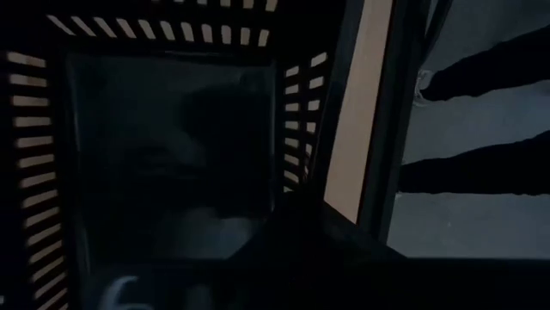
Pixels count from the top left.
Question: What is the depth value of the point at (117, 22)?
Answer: 13.2 centimeters

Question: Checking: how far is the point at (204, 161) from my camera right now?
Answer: 16.6 centimeters

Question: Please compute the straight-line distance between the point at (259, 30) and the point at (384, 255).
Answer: 12.1 centimeters

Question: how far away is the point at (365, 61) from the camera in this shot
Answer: 16.2 centimeters

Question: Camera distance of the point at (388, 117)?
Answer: 17.4 centimeters

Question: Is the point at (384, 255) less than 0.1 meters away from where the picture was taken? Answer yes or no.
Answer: Yes

